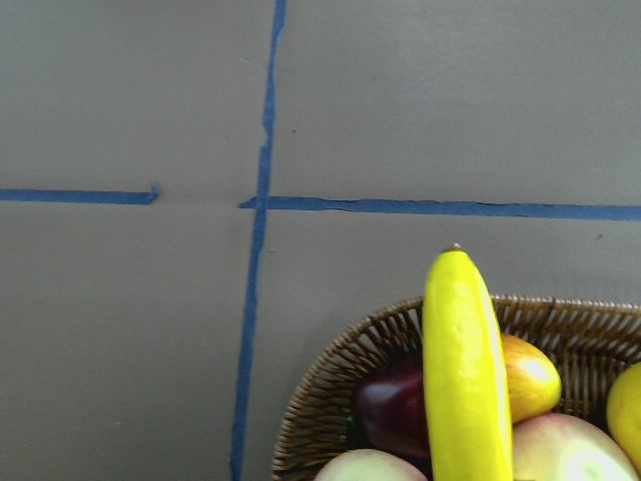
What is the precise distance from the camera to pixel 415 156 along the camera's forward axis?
13.69 inches

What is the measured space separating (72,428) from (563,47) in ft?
1.547

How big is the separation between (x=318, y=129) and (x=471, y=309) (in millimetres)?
188

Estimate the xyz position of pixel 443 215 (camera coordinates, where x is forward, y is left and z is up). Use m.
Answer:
(0.339, -0.089, 0.017)

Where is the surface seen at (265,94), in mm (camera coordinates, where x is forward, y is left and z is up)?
(372, 45, 116)

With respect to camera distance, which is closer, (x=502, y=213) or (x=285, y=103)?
(x=502, y=213)

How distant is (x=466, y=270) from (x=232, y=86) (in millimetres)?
239

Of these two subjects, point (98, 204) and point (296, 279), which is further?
point (98, 204)

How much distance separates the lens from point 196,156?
373 millimetres

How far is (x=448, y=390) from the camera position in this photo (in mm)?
228

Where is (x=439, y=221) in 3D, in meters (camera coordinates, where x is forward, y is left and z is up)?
(0.339, -0.086, 0.012)

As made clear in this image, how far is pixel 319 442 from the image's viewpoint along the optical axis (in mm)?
303

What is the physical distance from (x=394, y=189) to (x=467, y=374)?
15.9 centimetres

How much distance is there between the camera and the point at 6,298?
380 millimetres

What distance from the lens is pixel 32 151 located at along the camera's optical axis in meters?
0.395

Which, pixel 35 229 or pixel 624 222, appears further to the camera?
pixel 35 229

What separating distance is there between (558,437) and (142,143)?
0.357 metres

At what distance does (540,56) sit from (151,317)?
0.355 m

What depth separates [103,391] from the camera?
0.358m

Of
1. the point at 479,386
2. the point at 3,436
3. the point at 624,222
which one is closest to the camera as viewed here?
the point at 479,386

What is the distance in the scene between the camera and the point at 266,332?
34.6 centimetres

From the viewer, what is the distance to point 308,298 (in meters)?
0.345

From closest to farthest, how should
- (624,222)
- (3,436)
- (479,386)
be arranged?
(479,386), (624,222), (3,436)
